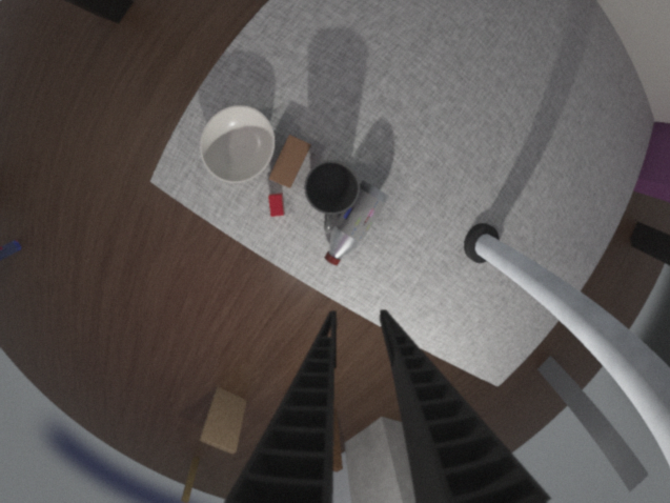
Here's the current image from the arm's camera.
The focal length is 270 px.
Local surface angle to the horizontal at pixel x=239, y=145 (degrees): 0 deg
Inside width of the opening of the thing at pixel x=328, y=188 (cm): 7.7 centimeters
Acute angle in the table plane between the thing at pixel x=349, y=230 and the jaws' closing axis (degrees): 58 deg
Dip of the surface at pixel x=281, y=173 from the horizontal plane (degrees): 0 deg
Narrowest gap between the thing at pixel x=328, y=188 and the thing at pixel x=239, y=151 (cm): 6.9 centimeters
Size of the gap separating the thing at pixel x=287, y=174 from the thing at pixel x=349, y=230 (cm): 10.2 centimeters
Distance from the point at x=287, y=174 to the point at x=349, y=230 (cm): 14.5 centimeters
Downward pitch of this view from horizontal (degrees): 69 deg
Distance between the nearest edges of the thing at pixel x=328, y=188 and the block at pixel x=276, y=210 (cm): 5.2 centimeters
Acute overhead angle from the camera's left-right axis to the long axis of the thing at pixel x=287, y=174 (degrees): 63 deg
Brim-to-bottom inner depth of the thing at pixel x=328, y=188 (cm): 9.3 centimeters
